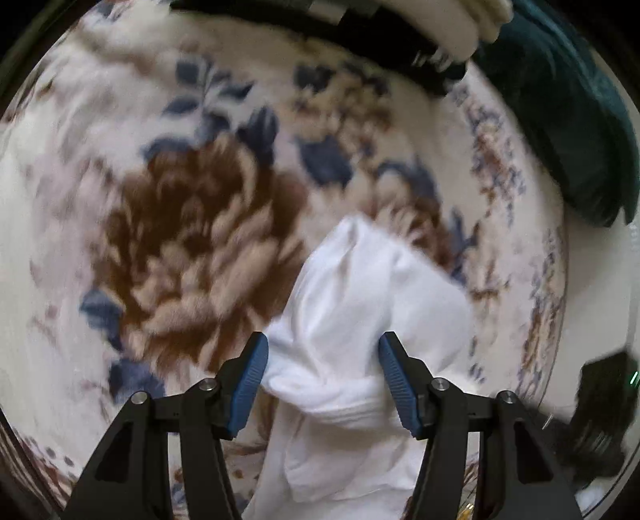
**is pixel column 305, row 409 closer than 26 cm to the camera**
yes

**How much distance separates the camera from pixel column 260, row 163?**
Somewhere near 14.1 cm.

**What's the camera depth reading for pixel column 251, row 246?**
It's roughly 14.0 cm from the lens.

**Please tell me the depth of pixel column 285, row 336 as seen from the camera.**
The camera is 12.1 cm from pixel column 285, row 336.

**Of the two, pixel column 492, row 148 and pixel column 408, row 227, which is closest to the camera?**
Pixel column 408, row 227 is closest.

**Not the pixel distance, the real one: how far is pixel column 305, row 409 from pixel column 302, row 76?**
About 22.9 cm apart.

